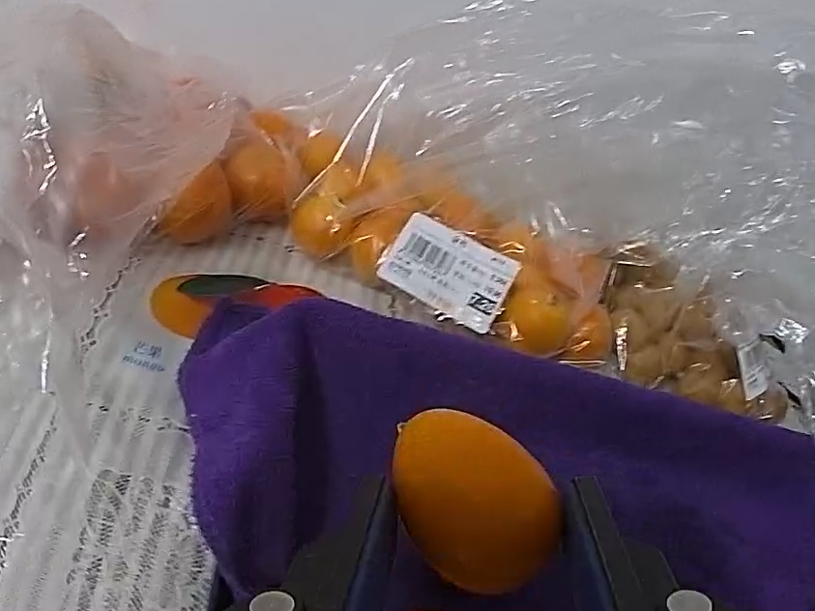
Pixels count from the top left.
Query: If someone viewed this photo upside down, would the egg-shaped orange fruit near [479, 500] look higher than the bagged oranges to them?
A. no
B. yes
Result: B. yes
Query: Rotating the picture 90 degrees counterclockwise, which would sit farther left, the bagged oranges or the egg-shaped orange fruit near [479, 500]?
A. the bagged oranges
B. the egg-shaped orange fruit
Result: A. the bagged oranges
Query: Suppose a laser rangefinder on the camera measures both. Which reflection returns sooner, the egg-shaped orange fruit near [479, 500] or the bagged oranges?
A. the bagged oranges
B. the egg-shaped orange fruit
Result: B. the egg-shaped orange fruit
